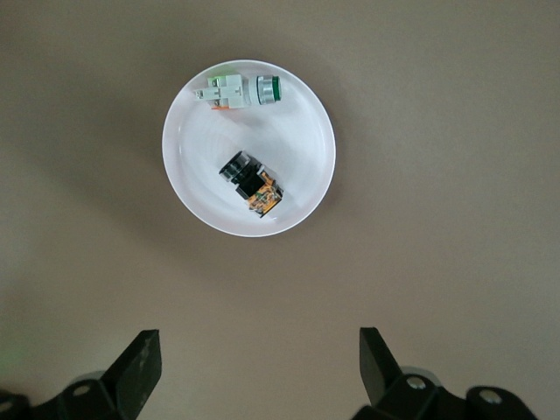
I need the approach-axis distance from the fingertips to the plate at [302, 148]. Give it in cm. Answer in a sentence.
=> Along the gripper's pointing direction, the plate at [302, 148] lies ahead of the fingertips by 20.5cm.
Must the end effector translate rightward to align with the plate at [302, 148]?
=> Yes
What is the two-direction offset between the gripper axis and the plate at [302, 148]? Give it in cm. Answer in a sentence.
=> To line the gripper up with the plate at [302, 148] in its own frame, it should move 3.4cm to the right and 10.3cm up.
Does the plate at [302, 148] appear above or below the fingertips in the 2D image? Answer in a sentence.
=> The plate at [302, 148] appears above the fingertips in the 2D image.
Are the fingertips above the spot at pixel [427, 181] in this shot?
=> No.
